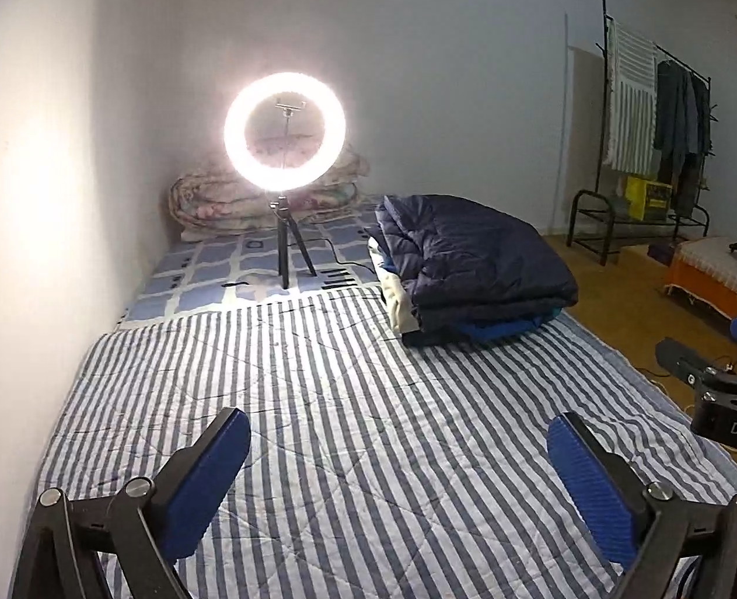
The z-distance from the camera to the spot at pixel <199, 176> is 1183 millimetres.
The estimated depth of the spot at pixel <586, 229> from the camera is 2164 millimetres.
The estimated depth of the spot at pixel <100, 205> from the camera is 753 millimetres.
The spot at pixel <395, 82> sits 1626 millimetres from the camera.
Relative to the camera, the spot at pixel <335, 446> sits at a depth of 443 millimetres.
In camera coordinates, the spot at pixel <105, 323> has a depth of 751 millimetres.
